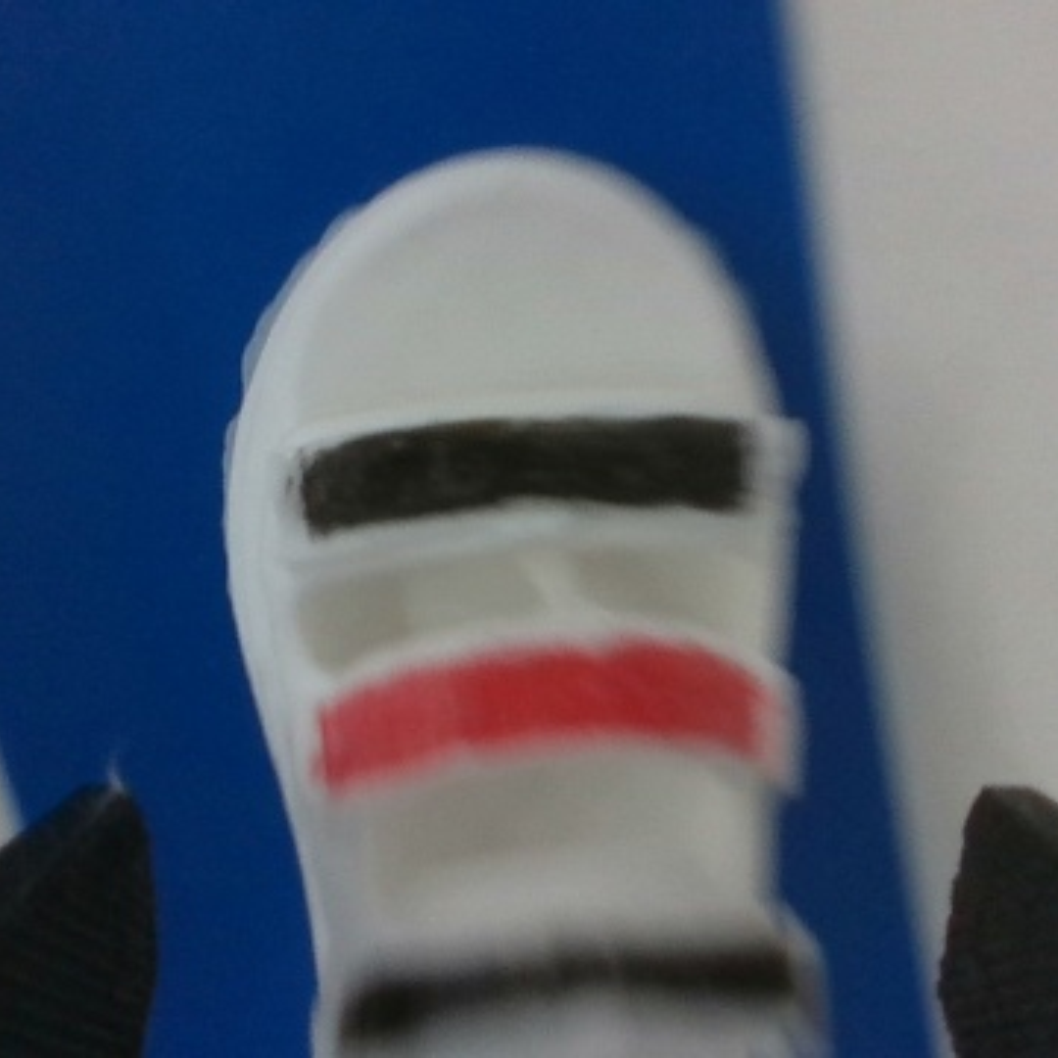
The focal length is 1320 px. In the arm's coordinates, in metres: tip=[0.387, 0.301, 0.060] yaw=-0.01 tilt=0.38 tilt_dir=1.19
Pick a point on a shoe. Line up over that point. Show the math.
Shoe: at (530, 706)
Where the gripper would land: (547, 894)
Gap right in the picture ≈ -0.002 m
Gap up in the picture ≈ 0.017 m
Picture right, in the arm's axes = (cos(yaw), sin(yaw)) = (cos(-0.01), sin(-0.01)) = (1.000, -0.010)
Picture up, in the arm's axes = (-sin(yaw), cos(yaw)) = (0.010, 1.000)
Move = gap right × picture right + gap up × picture up = -0.002 × (1.000, -0.010) + 0.017 × (0.010, 1.000) = (-0.002, 0.017) m
Goal = tip + move = (0.387, 0.301) + (-0.002, 0.017) = (0.385, 0.318) m
Distance to move = √((-0.002)² + 0.017²) = 0.017 m
Lined up already (within 0.02 m)? 0.017 < 0.02, so yes
